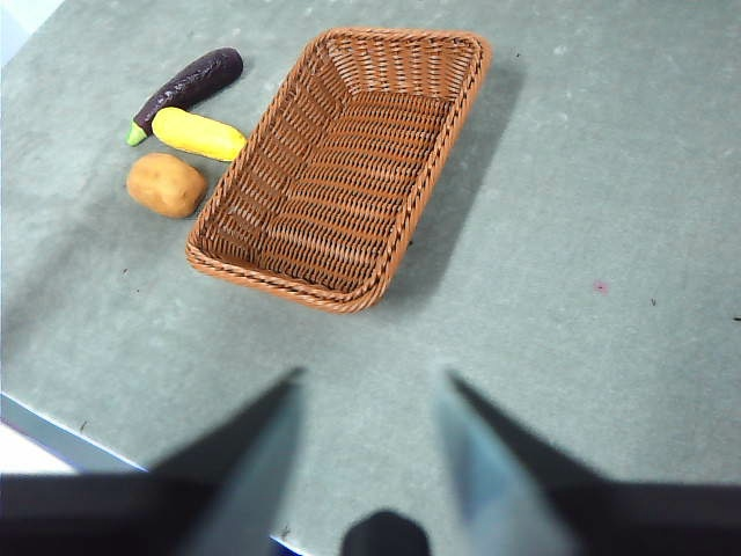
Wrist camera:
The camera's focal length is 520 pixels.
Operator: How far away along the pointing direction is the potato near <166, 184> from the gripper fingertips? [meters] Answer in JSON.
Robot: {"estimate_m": 0.391}
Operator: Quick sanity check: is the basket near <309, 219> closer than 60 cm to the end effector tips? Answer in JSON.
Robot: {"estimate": true}
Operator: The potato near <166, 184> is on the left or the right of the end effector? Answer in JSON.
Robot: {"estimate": "left"}
